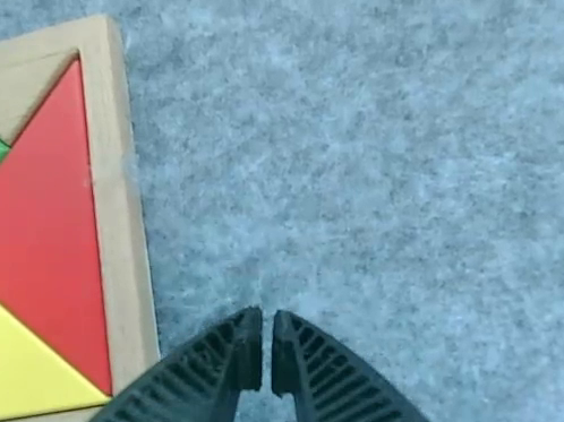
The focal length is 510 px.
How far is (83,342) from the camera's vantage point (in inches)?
5.49

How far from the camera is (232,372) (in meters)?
0.11

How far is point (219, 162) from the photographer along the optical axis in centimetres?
15.0

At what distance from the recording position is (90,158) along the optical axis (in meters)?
0.15

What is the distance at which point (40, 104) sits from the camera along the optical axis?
0.15m

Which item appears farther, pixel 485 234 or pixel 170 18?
pixel 170 18

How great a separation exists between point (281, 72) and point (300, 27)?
15mm

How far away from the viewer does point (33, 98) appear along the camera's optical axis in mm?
155

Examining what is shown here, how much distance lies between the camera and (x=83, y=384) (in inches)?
5.39

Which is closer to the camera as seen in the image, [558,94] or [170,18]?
[558,94]

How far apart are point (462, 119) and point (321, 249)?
0.05m

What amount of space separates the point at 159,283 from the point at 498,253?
9.3 cm

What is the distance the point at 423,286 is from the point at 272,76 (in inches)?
2.90

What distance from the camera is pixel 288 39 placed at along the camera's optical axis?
0.15 meters

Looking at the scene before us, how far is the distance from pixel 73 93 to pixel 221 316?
78mm

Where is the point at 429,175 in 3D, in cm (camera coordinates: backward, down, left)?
(-13.7, -0.9, -4.0)

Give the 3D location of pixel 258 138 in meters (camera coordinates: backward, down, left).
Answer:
(-0.148, -0.021, 0.007)

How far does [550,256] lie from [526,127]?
34mm

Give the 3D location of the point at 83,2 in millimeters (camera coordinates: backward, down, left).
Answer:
(-168, -67, 64)

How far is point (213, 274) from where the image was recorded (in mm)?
144
